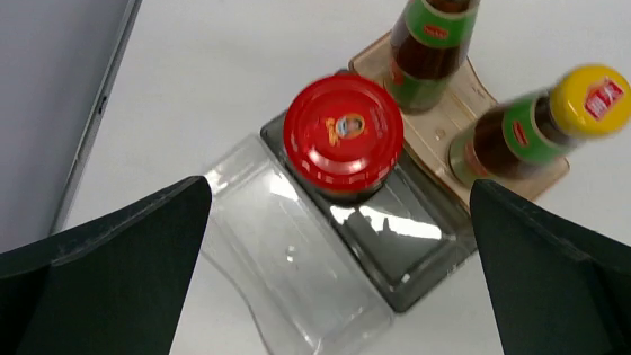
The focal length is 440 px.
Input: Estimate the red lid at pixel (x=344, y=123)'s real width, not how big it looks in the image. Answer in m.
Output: 0.063 m
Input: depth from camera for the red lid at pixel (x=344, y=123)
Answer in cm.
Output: 23.6 cm
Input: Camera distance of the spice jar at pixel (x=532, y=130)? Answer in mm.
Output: 222 mm
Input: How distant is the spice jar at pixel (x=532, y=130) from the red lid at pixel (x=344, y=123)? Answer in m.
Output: 0.097 m
